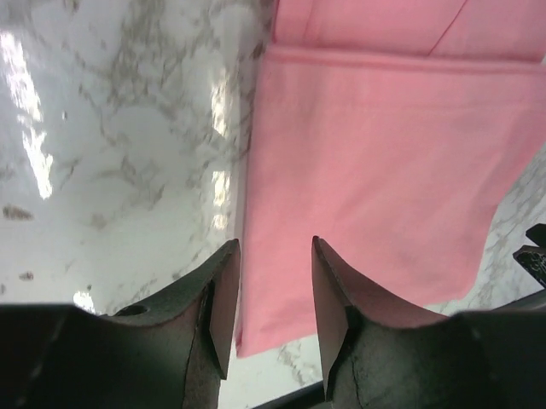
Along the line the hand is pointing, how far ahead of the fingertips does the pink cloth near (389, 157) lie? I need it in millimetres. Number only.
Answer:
67
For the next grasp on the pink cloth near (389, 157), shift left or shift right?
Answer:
right
